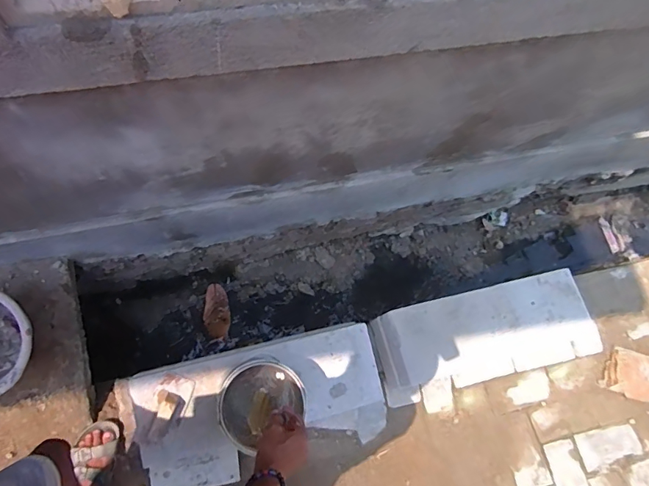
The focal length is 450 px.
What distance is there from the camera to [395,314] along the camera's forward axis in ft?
3.933

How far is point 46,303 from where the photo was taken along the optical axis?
1.080m

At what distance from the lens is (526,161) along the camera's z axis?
4.244ft

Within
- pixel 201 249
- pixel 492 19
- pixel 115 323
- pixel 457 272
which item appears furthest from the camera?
pixel 457 272

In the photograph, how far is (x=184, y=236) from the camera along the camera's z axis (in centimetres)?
117.4

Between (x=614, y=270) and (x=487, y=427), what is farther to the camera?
(x=614, y=270)

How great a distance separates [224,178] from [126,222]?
262mm

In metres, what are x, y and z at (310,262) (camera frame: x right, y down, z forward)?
(-0.055, 0.072, 1.674)

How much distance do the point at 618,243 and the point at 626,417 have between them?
2.568 ft

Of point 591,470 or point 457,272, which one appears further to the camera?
point 457,272

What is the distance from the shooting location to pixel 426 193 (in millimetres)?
1322

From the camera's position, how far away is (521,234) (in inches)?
72.68

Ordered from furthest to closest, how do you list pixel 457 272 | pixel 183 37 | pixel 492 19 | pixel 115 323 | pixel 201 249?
pixel 457 272, pixel 115 323, pixel 201 249, pixel 492 19, pixel 183 37

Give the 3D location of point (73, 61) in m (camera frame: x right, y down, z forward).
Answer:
(-0.316, -0.228, 0.547)

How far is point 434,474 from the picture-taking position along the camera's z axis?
4.174 feet

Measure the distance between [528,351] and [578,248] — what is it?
819 millimetres

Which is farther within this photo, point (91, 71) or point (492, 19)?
point (492, 19)

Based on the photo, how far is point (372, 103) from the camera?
2.783 feet

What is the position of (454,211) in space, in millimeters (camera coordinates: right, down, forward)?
(441, -107, 1580)

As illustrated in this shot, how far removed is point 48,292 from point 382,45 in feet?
3.143

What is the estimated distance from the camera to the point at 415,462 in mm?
1273

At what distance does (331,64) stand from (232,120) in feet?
0.650

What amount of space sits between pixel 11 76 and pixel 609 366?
162.8 centimetres
